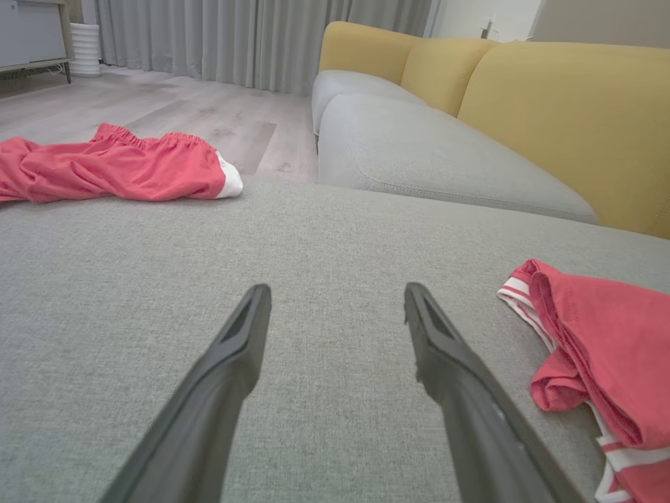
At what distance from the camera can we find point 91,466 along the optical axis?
0.139 m

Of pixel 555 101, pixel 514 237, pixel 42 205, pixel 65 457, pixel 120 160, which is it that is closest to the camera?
pixel 65 457

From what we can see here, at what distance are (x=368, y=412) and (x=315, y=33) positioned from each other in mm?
3775

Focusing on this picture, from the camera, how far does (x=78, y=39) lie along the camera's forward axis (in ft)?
8.105

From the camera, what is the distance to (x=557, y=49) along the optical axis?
1.041 meters

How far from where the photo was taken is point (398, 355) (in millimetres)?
209

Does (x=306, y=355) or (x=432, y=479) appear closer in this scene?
(x=432, y=479)

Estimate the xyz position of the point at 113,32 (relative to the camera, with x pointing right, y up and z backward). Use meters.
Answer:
(-2.072, 2.053, -3.174)

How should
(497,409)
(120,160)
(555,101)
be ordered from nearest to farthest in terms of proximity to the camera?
(497,409)
(120,160)
(555,101)

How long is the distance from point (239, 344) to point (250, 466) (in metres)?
0.104

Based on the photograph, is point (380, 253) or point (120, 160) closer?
point (380, 253)

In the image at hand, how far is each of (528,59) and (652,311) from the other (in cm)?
121.7

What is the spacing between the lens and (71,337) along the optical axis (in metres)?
0.186

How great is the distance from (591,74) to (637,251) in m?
0.672

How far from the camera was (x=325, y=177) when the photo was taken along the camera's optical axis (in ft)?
3.025

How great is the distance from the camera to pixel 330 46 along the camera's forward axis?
101.09 inches

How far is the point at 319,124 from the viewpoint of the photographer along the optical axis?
172.7 centimetres

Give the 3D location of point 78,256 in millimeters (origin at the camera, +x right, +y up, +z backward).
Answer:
(-186, -3, -243)

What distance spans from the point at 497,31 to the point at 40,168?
2.367 metres

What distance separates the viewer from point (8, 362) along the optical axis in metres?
0.168

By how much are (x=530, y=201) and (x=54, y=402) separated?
754 millimetres

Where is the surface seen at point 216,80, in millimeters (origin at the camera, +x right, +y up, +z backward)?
(-1184, 1702, -3438)
